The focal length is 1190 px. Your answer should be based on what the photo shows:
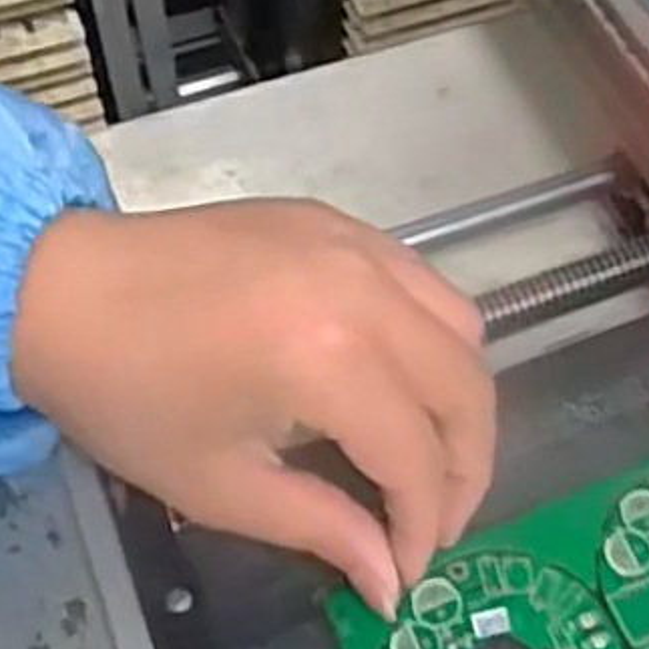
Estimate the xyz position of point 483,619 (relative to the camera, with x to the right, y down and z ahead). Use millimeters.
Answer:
(45, 83, 339)

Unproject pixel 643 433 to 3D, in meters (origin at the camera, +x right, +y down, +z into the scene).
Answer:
(0.100, 0.034, 0.368)

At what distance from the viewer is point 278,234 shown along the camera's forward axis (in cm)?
31.4

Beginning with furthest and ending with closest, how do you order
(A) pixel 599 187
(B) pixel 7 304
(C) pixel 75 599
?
(A) pixel 599 187 → (C) pixel 75 599 → (B) pixel 7 304

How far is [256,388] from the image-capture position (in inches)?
11.51

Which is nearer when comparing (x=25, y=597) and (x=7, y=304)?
(x=7, y=304)

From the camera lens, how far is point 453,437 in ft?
1.054

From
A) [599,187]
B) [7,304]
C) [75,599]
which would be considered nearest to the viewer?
[7,304]

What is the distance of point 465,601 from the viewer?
1.123 feet

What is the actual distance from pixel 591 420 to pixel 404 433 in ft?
0.299

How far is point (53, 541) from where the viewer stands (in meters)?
0.347

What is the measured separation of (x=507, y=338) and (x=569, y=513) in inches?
6.15

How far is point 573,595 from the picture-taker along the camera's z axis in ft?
1.123

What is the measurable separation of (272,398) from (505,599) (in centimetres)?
10.1

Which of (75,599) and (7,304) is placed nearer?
(7,304)

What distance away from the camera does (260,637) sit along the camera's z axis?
341 mm

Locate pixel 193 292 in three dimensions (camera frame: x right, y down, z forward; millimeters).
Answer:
(-32, -8, 299)

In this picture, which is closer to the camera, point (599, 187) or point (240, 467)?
point (240, 467)

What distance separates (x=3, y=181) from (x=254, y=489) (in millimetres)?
103

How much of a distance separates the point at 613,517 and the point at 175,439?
136mm

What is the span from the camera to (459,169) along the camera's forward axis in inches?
22.36

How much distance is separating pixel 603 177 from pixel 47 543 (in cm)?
28.4

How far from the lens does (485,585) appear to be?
0.344 metres
